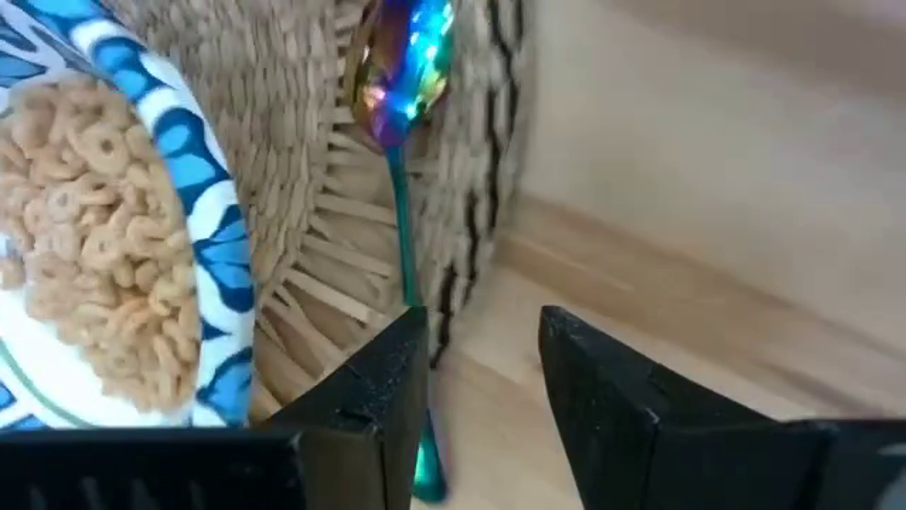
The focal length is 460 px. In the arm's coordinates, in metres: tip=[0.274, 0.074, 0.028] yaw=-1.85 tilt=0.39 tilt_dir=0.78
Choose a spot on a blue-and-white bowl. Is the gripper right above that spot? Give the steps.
Blue-and-white bowl: pixel (64, 37)
Going straight down, the gripper lands at: (523, 293)
Gap right in the image: about -0.112 m
Gap up in the image: about 0.071 m
Image right, in the arm's axes = (cos(yaw), sin(yaw)) = (cos(-1.85), sin(-1.85)) = (-0.276, -0.961)
Image up, in the arm's axes = (-sin(yaw), cos(yaw)) = (0.961, -0.276)
Move = gap right * image right + gap up * image up = -0.112 * (-0.276, -0.961) + 0.071 * (0.961, -0.276) = (0.099, 0.088) m
New position = tip + move = (0.274, 0.074) + (0.099, 0.088) = (0.373, 0.162) m
Distance to move = sqrt(0.099^2 + 0.088^2) = 0.132 m
Lined up (within 0.02 m)? 0.132 >= 0.02, so no
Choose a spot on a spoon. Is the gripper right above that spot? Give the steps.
Spoon: pixel (398, 58)
Going straight down, the gripper lands at: (523, 293)
Gap right in the image: about -0.034 m
Gap up in the image: about 0.068 m
Image right, in the arm's axes = (cos(yaw), sin(yaw)) = (cos(-1.85), sin(-1.85)) = (-0.276, -0.961)
Image up, in the arm's axes = (-sin(yaw), cos(yaw)) = (0.961, -0.276)
Move = gap right * image right + gap up * image up = -0.034 * (-0.276, -0.961) + 0.068 * (0.961, -0.276) = (0.075, 0.014) m
New position = tip + move = (0.274, 0.074) + (0.075, 0.014) = (0.349, 0.088) m
Distance to move = sqrt(0.075^2 + 0.014^2) = 0.076 m
Lined up (within 0.02 m)? 0.076 >= 0.02, so no
